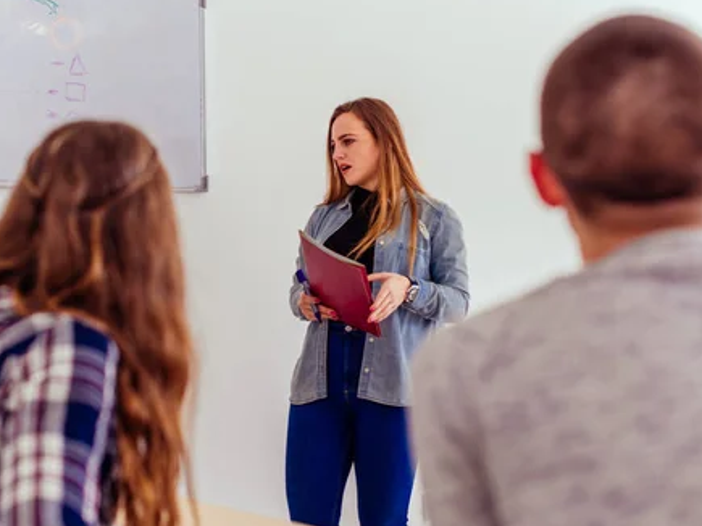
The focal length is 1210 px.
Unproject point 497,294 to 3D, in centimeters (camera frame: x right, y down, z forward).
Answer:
(50, 11, 415)

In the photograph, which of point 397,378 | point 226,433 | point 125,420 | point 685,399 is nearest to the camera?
point 685,399

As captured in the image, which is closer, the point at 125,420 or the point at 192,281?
the point at 125,420

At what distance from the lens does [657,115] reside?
0.89 meters

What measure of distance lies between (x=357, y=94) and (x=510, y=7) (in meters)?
0.69

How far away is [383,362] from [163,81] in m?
1.12

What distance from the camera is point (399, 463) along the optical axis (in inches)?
124

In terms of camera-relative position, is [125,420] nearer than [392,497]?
Yes

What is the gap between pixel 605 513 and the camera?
86 cm

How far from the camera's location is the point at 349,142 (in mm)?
3272

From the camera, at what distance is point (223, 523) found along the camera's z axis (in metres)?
1.69

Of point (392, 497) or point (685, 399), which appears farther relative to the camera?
point (392, 497)

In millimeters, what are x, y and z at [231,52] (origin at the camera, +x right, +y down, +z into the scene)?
(-365, -644, 3711)

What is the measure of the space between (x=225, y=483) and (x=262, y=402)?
0.88ft

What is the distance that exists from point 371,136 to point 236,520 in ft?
5.63

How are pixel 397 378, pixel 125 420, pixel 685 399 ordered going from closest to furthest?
pixel 685 399 → pixel 125 420 → pixel 397 378

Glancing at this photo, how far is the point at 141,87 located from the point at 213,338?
78cm

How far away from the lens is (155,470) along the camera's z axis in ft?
3.99

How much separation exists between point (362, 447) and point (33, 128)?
1288 mm

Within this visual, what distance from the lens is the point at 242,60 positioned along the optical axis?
12.2 feet

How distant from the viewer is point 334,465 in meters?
3.17

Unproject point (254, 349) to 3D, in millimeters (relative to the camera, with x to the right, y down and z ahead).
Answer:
(-297, 265, 3727)

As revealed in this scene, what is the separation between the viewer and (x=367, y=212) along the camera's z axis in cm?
327
